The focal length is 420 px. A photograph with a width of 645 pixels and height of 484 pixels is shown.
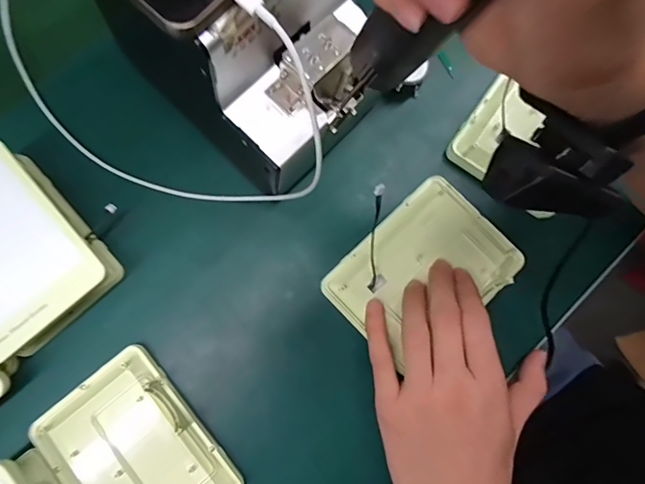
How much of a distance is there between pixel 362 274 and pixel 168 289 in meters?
0.154

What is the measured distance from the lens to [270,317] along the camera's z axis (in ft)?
1.084

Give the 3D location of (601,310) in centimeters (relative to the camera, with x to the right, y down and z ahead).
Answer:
(49.7, 12.3, 82.0)

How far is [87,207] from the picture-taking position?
0.322 m

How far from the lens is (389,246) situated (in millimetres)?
335

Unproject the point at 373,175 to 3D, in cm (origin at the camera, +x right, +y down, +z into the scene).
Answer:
(4.1, -5.7, 36.4)

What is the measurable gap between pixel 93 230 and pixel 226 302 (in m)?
0.122

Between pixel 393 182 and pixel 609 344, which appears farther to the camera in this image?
pixel 609 344

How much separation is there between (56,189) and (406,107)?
30.2 centimetres

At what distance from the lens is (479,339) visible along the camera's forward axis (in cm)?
29.7

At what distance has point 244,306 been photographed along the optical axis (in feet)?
1.078

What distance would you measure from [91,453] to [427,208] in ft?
1.020

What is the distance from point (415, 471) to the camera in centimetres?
29.1

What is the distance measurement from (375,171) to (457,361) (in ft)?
0.541

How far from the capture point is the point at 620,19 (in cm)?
13.0

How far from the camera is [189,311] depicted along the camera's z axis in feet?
1.047

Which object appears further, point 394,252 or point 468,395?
point 394,252

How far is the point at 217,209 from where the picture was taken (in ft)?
1.096

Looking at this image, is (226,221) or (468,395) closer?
(468,395)

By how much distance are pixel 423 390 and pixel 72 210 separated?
0.984 feet

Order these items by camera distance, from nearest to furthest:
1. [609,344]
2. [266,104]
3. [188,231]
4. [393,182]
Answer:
[266,104], [188,231], [393,182], [609,344]

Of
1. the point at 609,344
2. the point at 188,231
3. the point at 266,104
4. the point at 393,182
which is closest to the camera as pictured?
the point at 266,104

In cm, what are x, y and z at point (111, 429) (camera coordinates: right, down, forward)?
(-15.2, 13.5, 28.3)
